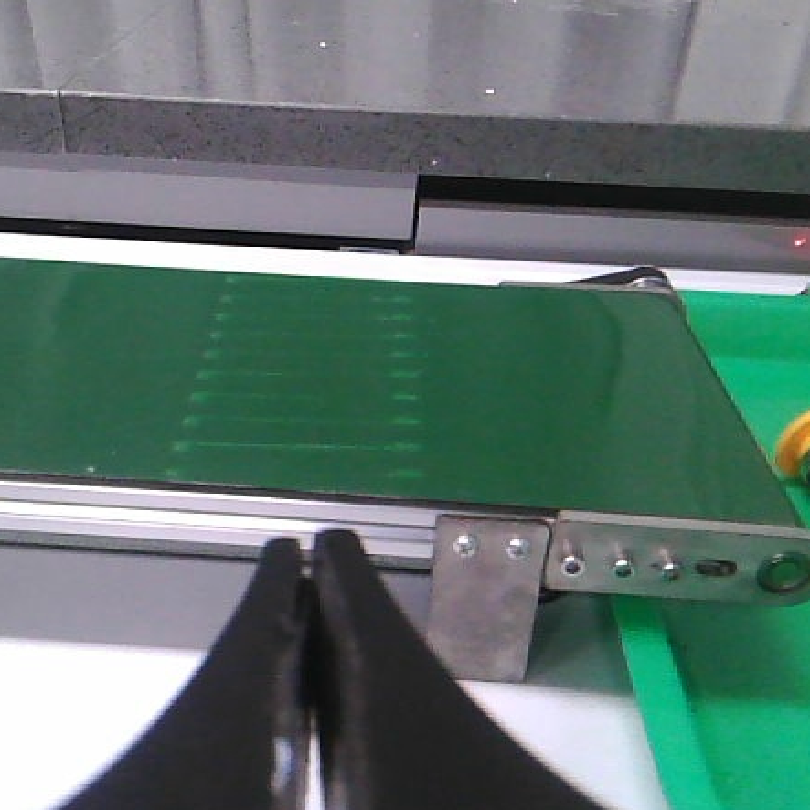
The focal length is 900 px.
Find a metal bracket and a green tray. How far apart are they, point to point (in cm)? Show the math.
Metal bracket: pixel (492, 589), depth ≈ 28.0 cm
Green tray: pixel (752, 706), depth ≈ 29.0 cm
Gap across the image ≈ 9.3 cm
Depth gap = 29.0 - 28.0 = 1.0 cm
Distance = sqrt(gap across the image^2 + depth gap^2) = sqrt(9.3^2 + 1.0^2) = 9.4 cm
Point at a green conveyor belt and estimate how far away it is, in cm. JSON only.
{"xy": [275, 381], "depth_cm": 32.6}
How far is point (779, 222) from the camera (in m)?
0.560
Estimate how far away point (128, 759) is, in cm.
6.8
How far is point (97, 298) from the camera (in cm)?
37.4
